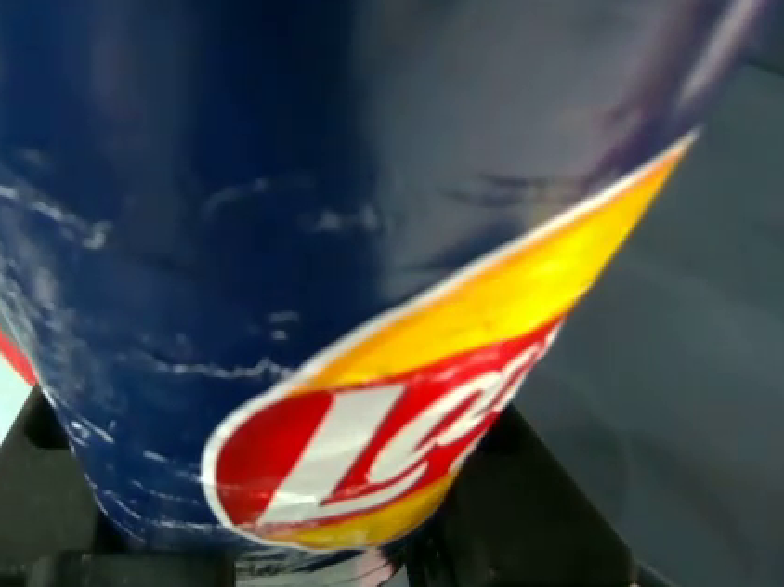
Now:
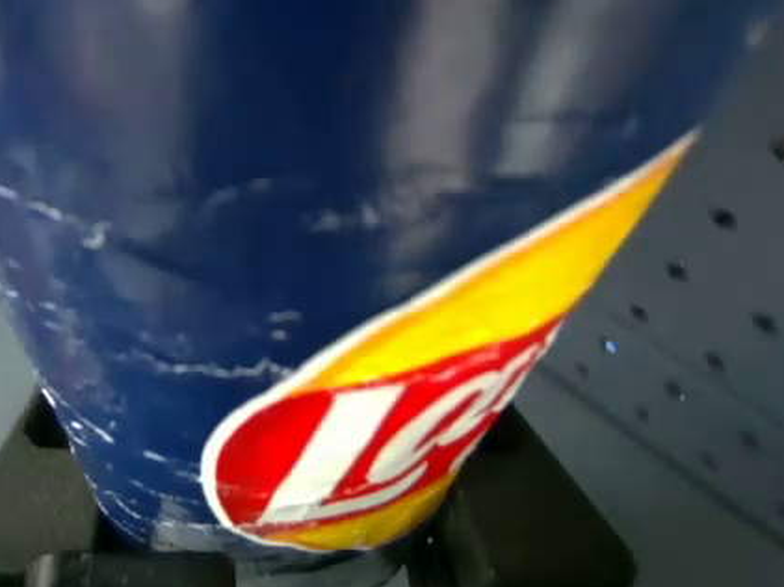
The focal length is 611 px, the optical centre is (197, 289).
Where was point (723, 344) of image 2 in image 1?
out of view
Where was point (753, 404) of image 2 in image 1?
out of view
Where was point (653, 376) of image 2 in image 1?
out of view
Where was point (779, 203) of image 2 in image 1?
out of view
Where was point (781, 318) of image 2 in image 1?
out of view
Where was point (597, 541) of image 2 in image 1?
on the gripper
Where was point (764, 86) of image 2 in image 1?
out of view
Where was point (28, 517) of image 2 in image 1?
on the gripper
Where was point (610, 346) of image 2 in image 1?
out of view
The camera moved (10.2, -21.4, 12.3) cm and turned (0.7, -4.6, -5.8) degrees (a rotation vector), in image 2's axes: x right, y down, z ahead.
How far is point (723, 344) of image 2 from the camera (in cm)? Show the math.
In image 1: out of view, so can't triangulate
Estimated depth ~ 18.8 cm
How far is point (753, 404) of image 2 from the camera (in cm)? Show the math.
In image 1: out of view, so can't triangulate
Estimated depth ~ 19.1 cm
